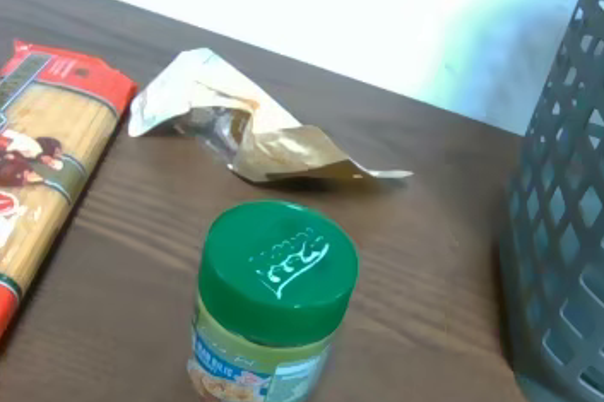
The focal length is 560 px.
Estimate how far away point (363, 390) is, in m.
0.30
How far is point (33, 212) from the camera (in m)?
0.29
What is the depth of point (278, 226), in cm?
24.2
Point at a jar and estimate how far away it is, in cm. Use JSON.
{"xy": [276, 305], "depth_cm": 20.9}
